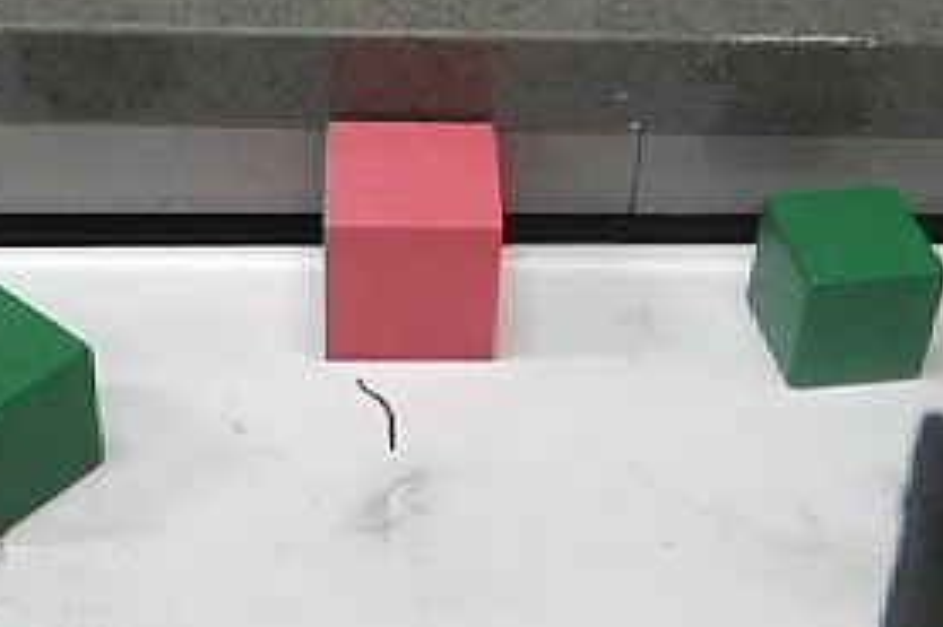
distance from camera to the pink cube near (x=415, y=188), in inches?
I'd estimate 22.0 in.

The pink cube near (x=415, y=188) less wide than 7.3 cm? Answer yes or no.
Yes

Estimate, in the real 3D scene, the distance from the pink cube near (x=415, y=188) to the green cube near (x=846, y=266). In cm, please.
The distance is about 14.6 cm.

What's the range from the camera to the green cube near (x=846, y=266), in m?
Around 0.553 m.

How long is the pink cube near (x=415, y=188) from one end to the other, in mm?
About 81 mm, I think.

